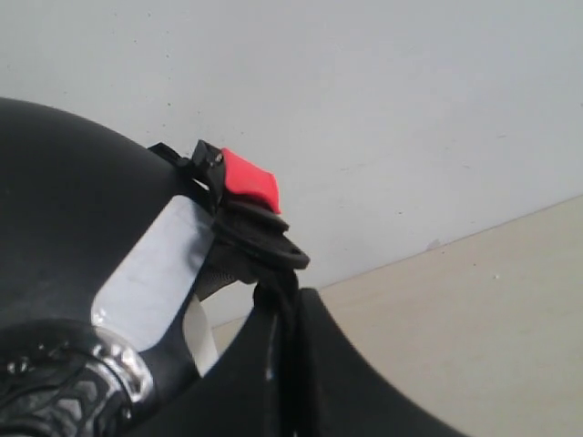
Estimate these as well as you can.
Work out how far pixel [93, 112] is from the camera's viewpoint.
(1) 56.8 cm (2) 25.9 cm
(1) 56.8 cm

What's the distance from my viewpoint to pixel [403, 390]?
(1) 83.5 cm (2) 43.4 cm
(2) 43.4 cm

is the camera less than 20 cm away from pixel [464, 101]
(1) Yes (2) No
(2) No

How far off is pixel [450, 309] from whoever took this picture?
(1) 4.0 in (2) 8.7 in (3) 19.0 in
(3) 19.0 in

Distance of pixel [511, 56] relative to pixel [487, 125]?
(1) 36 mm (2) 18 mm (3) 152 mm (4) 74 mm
(4) 74 mm

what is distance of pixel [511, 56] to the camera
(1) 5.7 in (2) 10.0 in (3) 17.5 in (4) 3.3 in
(3) 17.5 in

